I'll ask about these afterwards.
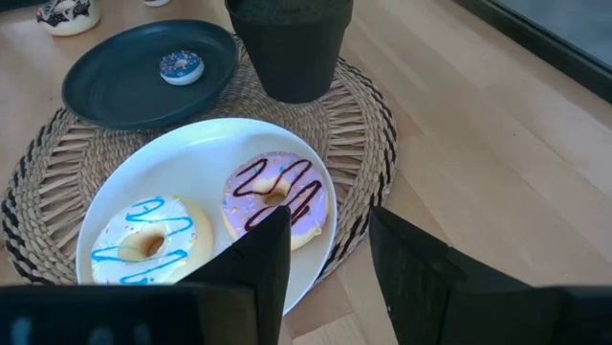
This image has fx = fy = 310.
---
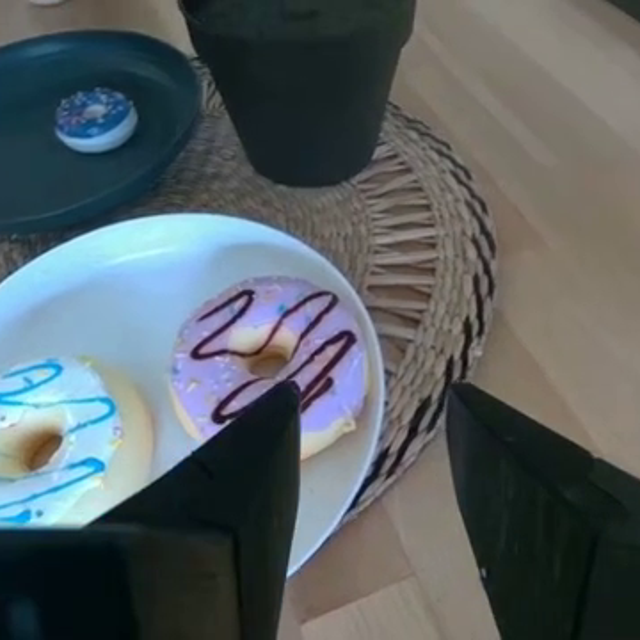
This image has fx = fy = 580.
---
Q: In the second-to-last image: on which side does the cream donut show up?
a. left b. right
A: a.
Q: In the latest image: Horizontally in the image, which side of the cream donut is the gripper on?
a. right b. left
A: a.
